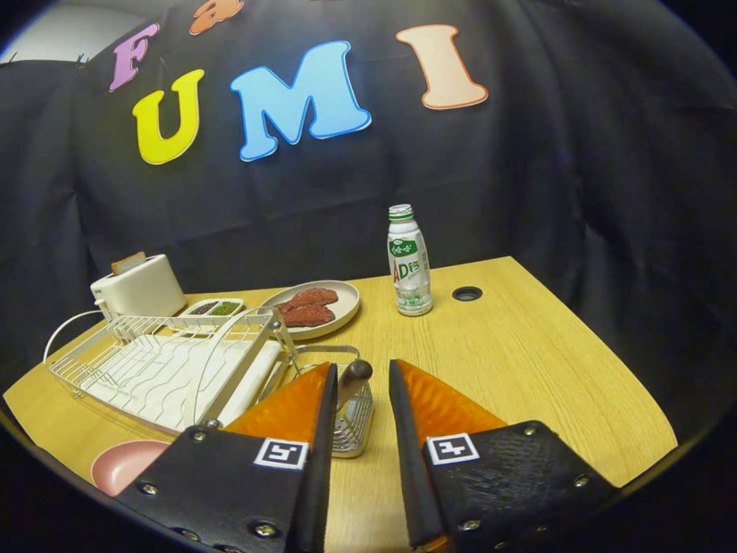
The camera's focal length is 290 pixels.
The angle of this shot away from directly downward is 70 deg.
